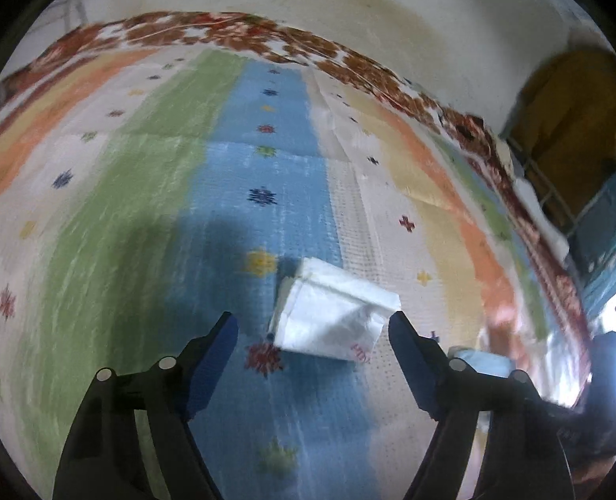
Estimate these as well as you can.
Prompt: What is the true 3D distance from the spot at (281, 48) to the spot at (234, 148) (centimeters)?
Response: 56cm

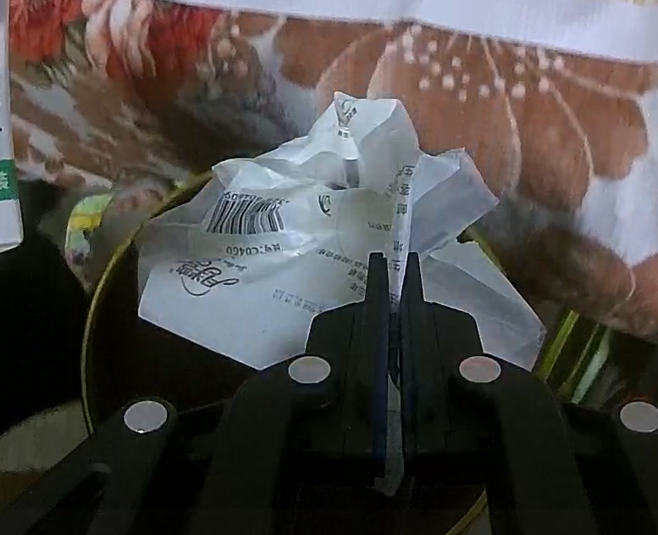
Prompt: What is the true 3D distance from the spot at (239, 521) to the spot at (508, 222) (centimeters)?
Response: 25cm

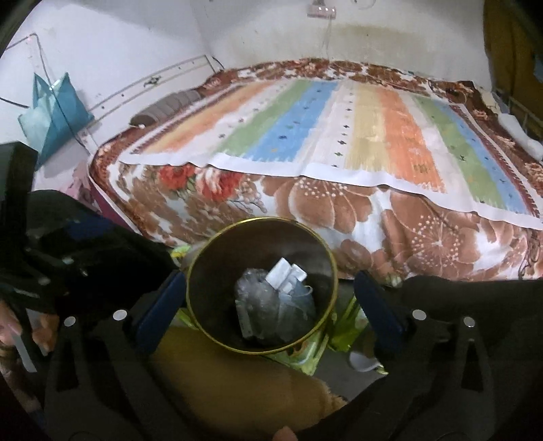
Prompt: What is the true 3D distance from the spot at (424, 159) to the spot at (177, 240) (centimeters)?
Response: 87cm

